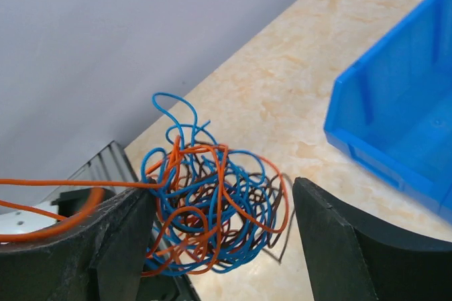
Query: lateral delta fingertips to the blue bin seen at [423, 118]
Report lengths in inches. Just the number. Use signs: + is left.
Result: -9.9
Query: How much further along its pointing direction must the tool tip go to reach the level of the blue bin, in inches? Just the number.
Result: 7.4
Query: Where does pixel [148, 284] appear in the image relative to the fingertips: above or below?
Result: below
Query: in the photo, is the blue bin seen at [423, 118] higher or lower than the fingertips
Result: higher
